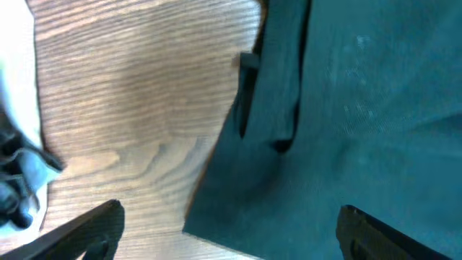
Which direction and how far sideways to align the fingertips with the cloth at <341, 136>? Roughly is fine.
right 3 inches
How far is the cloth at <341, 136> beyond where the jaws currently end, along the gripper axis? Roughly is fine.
3 inches
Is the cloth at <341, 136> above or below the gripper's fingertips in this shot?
above
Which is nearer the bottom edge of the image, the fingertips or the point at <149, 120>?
the fingertips
